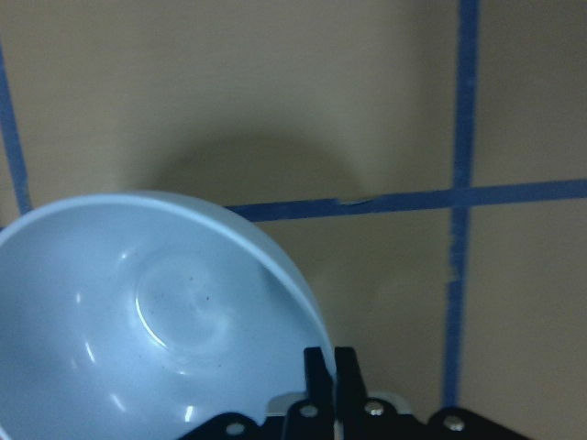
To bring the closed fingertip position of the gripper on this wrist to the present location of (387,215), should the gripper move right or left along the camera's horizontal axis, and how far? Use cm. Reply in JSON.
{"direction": "right", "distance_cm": 3.6}

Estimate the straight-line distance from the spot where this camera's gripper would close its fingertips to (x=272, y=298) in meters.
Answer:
0.068

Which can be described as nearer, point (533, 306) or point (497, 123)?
point (497, 123)

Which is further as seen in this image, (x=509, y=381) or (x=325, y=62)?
(x=509, y=381)

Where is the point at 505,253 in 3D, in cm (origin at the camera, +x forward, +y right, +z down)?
(22.6, 11.2, 1.7)

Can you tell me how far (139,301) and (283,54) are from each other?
15.0 cm

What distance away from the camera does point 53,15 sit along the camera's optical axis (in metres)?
0.213

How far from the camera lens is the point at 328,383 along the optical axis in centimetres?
13.1

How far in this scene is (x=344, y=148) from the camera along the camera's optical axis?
0.219 m

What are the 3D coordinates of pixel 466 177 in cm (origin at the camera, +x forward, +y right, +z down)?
(21.8, 8.7, -2.3)

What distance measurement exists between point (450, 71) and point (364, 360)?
6.41 inches

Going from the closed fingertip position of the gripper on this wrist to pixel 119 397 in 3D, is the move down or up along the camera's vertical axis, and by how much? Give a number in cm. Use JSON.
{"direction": "down", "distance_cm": 3.4}

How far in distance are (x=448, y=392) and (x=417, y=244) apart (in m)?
0.093

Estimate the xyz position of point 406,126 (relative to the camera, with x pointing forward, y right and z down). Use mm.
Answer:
(214, 56, -48)

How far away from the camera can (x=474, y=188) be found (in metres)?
0.219

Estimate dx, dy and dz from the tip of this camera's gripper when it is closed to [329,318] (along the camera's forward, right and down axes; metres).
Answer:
(0.082, 0.007, -0.002)

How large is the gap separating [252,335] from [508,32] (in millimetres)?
197

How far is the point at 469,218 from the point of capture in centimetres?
22.3

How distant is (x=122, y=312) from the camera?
0.746ft

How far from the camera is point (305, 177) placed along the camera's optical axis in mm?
224

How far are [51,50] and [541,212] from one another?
0.265 meters

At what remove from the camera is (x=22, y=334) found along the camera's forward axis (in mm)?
196

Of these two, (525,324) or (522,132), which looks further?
(525,324)

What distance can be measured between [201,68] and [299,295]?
124 millimetres

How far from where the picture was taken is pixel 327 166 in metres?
0.221
